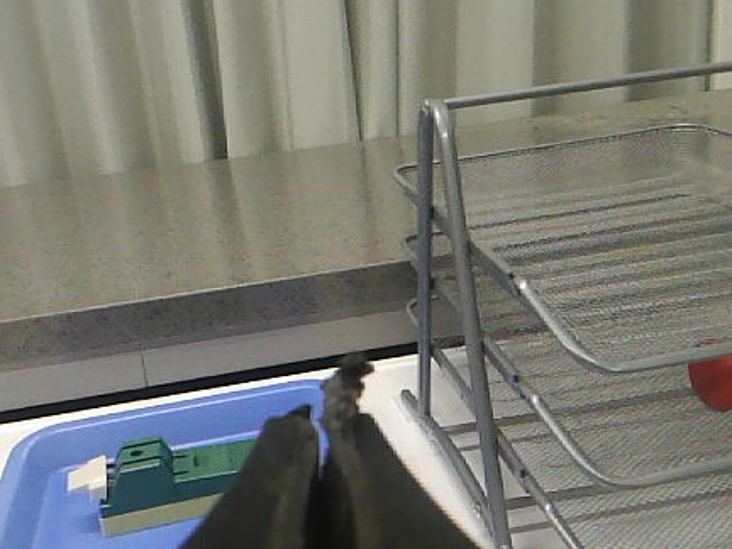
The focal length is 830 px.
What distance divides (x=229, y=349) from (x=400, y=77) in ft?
2.30

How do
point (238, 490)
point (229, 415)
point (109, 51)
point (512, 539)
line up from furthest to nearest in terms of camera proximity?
point (109, 51) → point (229, 415) → point (512, 539) → point (238, 490)

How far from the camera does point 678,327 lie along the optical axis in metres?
0.45

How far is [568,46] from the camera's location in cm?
139.8

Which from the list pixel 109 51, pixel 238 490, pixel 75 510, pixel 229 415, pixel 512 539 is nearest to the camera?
pixel 238 490

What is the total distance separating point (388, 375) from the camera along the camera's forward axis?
74.8 cm

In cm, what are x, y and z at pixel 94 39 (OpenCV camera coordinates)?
(-39.2, -33.8, 118.3)

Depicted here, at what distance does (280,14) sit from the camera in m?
1.24

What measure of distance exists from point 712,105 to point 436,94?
407 millimetres

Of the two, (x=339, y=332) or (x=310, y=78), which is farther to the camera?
(x=310, y=78)

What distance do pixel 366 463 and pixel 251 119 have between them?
1.23 metres

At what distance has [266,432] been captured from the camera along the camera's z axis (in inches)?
4.48

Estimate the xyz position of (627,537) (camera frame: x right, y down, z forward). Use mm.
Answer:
(152, 154, 498)

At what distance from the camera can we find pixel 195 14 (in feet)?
4.03

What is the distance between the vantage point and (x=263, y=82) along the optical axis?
4.228 feet

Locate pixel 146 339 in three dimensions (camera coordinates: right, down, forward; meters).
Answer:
(-0.195, 0.058, 0.729)

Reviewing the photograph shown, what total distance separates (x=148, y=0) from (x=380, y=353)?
28.26 inches

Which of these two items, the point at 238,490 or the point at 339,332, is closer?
the point at 238,490

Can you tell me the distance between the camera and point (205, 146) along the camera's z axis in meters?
1.28

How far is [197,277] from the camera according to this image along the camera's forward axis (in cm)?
76.4

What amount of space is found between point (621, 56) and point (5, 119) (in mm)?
958

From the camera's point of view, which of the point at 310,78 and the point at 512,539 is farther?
the point at 310,78

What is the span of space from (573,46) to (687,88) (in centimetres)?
19.7
